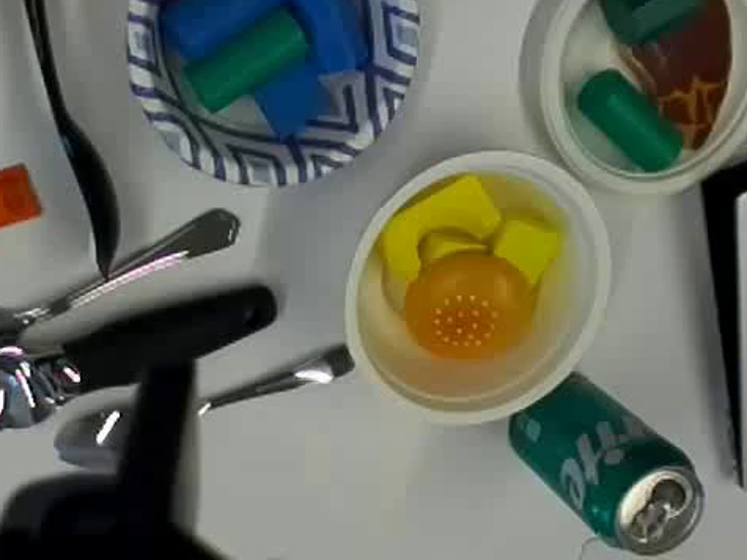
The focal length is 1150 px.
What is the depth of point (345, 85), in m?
0.61
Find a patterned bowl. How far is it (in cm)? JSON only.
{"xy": [398, 5], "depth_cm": 58.3}
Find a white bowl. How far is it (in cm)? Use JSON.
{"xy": [593, 272], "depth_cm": 64.0}
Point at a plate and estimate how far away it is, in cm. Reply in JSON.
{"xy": [554, 81], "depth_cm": 64.3}
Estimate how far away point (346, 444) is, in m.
0.69
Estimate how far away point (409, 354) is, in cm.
65.6
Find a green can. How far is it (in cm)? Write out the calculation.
Pixel: (610, 469)
Opposite edges: (545, 397), (684, 542)
Span in pixels = √((684 − 545)² + (542 − 397)²) = 201 px
Actual span ≈ 11.2 cm
Depth = focal length × actual span / span in pixels = 1150 × 11.2 / 201 = 64.1 cm
